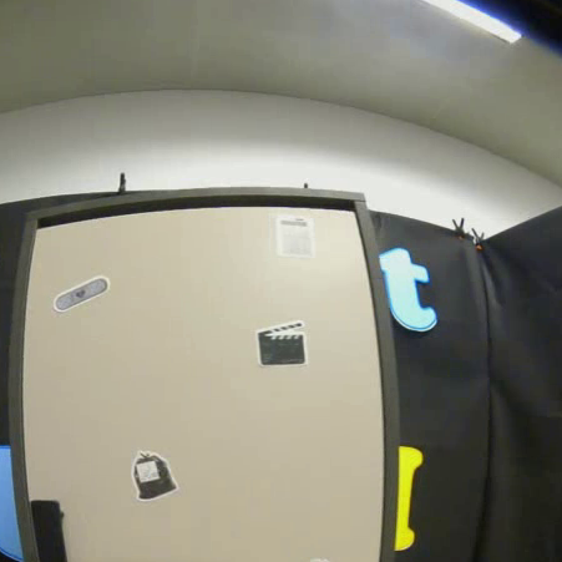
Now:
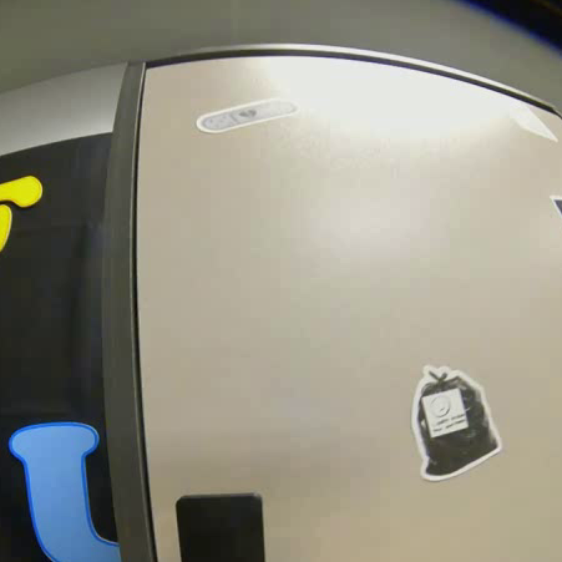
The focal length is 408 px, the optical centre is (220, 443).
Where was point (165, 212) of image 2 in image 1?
[33, 368]
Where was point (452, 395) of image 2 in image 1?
[151, 464]
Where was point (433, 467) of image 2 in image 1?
[142, 495]
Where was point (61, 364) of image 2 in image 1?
[5, 402]
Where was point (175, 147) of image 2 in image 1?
[41, 322]
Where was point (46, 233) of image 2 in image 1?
out of view
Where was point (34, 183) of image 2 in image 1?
out of view
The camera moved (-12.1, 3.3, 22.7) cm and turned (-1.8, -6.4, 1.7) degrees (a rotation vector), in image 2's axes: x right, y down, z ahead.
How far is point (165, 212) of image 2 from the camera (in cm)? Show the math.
Match in image 1: (33, 368)
Lens distortion: too large to triangulate
Depth by eye ≈ 16.7 cm
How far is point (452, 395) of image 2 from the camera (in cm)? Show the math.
Match in image 1: (151, 464)
Lens distortion: too large to triangulate
Depth by eye ≈ 15.7 cm
